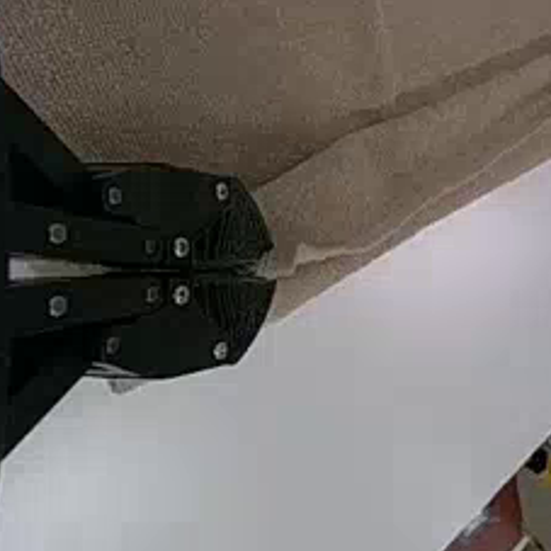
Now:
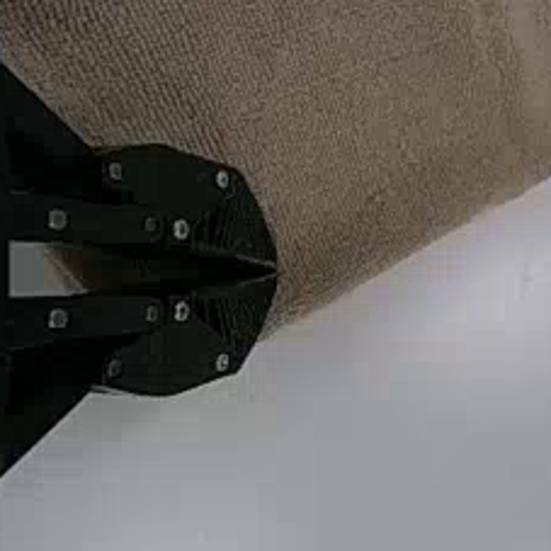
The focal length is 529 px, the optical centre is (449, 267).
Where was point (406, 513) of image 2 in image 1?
[280, 403]
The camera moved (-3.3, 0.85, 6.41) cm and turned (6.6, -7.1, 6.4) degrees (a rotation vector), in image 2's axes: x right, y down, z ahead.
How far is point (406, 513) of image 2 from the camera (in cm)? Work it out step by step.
Match in image 1: (280, 403)
Lens distortion: small
With the camera's turn undone = (280, 403) rotated by (-6.6, 7.1, -6.4) degrees = (364, 480)
Shift in x = 364 − 406 = -42 px
Pixels from centre = 364 − 449 = -85 px
Depth = (focal length × move right − pixels from centre × move ahead) ÷ shift = (529 × (-3.3) − (-85) × 6.41) ÷ (-42) = (-1745.7 − (-544.85)) ÷ (-42) = -1200.85 ÷ (-42) = 28.6 cm
